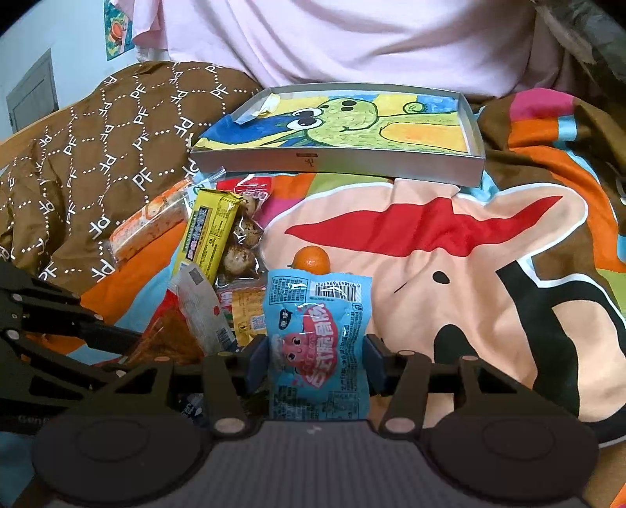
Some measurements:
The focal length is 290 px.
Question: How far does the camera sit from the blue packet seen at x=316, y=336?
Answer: 139mm

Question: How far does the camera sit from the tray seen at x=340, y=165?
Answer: 285mm

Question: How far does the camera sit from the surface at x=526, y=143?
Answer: 236mm

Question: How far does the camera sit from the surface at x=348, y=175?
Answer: 290mm

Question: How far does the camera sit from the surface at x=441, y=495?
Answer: 34mm

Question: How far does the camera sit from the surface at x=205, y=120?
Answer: 379mm

